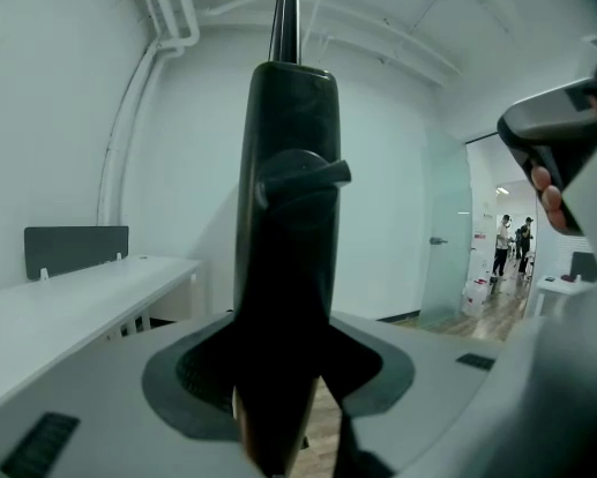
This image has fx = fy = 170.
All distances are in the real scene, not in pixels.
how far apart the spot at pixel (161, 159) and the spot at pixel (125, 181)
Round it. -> around 0.4 m
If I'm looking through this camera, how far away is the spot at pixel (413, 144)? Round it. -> around 1.8 m
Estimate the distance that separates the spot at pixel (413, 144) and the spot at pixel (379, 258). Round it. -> around 1.4 m
